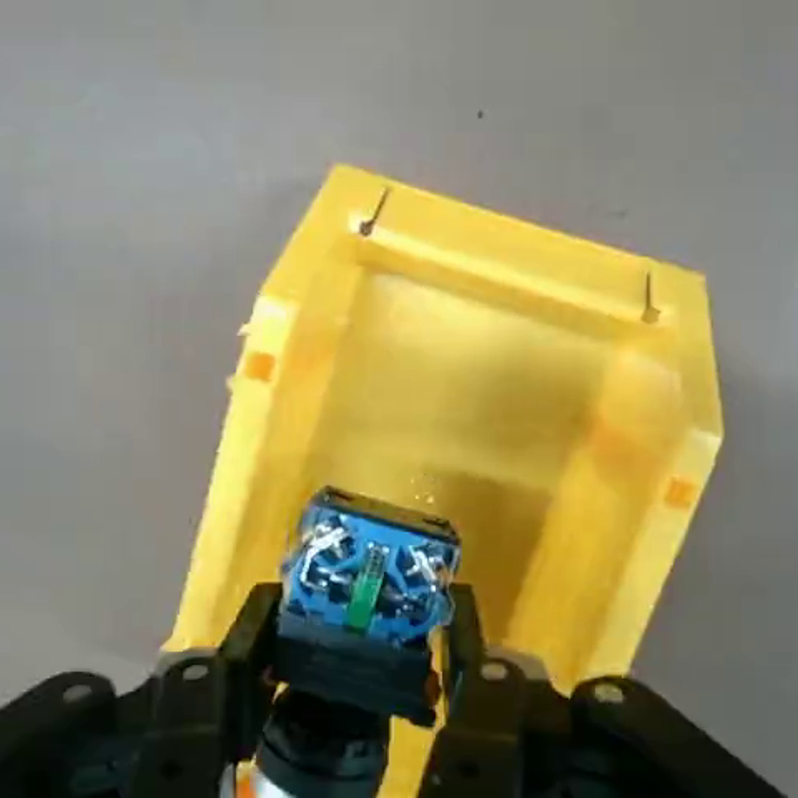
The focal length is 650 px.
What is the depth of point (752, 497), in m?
0.221
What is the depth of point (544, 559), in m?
0.221
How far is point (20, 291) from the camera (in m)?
0.223
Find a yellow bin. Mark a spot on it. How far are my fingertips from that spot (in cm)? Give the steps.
Where the fingertips would meet: pixel (364, 617), depth ≈ 15.6 cm
Yellow bin: pixel (501, 374), depth ≈ 21.4 cm
Ahead = object depth − fingertip depth = 21.4 − 15.6 = 5.8 cm
Right of the fingertips ≈ 4.2 cm
Down from the fingertips ≈ -6.2 cm
Straight-line distance = √(ahead² + right² + down²) = √(5.8² + 4.2² + (-6.2)²) = 9.5 cm
